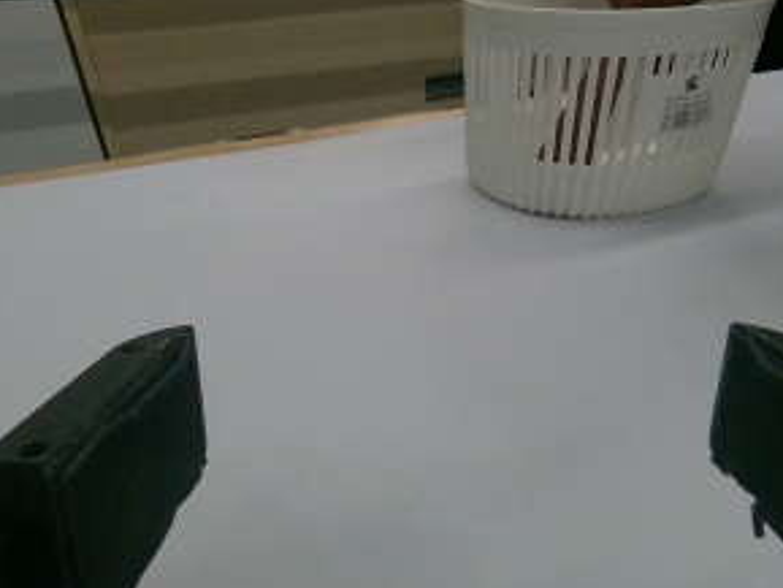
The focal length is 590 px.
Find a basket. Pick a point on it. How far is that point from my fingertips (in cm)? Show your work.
Where the fingertips would meet: at (443, 355), depth ≈ 11.4 cm
Basket: at (610, 107), depth ≈ 27.3 cm
Forward = object depth − fingertip depth = 27.3 − 11.4 = 15.9 cm
Right of the fingertips ≈ 9.2 cm
Down from the fingertips ≈ -10.5 cm
Distance = √(forward² + right² + down²) = √(15.9² + 9.2² + (-10.5)²) = 21.2 cm
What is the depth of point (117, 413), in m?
0.070
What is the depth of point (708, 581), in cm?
14.3
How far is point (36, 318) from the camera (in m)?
0.252
